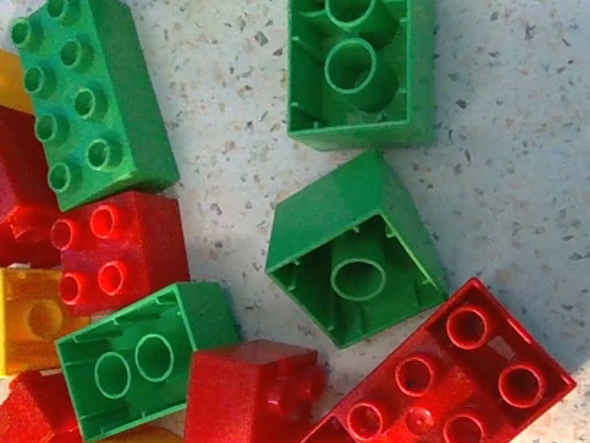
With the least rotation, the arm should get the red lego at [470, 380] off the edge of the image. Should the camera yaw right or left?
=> Left
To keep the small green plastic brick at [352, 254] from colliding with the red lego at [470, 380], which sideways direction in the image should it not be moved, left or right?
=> Right
